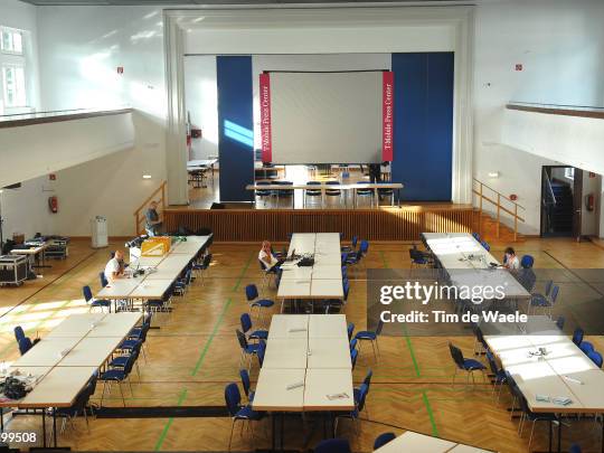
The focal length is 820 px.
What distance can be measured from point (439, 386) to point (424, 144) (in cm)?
1443

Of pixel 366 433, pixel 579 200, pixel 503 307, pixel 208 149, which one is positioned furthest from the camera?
pixel 208 149

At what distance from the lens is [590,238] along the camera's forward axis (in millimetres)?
25308

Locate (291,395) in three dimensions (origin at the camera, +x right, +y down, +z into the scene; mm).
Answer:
(-140, 2228, 10876)

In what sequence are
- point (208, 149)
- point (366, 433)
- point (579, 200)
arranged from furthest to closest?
point (208, 149), point (579, 200), point (366, 433)

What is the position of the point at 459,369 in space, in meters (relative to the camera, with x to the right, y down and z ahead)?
(2.75, 2.51, 14.43)

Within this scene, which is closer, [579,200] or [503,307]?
[503,307]

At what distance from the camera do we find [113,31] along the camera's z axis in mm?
25821

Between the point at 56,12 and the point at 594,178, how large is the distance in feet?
57.1

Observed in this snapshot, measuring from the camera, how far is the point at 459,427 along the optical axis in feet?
39.6

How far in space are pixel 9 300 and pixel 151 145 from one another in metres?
8.67

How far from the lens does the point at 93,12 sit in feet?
84.5

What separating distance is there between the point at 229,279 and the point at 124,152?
7.61 meters

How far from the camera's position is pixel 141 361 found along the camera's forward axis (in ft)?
48.9

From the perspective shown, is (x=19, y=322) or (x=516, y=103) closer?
(x=19, y=322)

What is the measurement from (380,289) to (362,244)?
1.31 meters

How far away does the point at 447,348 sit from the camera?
15.6 m

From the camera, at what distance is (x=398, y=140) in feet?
88.7

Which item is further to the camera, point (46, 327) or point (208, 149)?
point (208, 149)

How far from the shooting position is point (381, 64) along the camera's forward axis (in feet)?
105

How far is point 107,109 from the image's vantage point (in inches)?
1008

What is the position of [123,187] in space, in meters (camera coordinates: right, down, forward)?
(-5.76, -1.26, 26.63)

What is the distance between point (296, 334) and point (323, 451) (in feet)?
12.5
